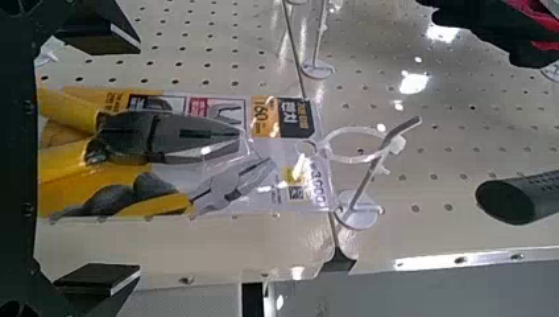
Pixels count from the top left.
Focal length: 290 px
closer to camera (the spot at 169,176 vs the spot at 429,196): the spot at 169,176
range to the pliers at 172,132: 12.7 centimeters
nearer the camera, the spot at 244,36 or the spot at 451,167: the spot at 451,167
